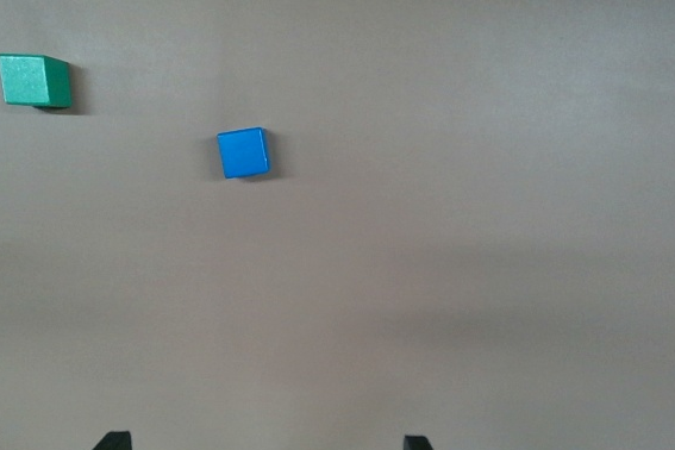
Does a 0.07m opening suffice to grasp the small solid blue cube seen at (243,148) across its width? Return a boolean. True
